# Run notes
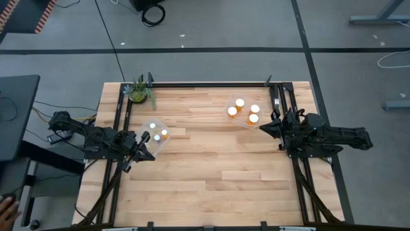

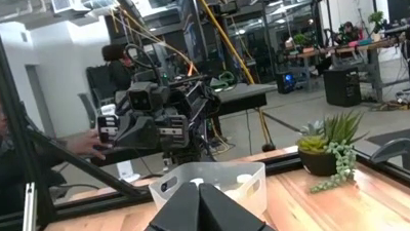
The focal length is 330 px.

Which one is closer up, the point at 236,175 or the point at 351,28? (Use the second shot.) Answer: The point at 236,175.
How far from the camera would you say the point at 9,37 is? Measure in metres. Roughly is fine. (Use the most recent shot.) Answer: Its depth is about 4.7 m.
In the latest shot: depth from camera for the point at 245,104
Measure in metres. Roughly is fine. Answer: The point at 245,104 sits about 1.2 m away.
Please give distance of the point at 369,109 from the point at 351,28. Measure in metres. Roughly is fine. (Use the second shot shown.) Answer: It comes to 1.3 m.
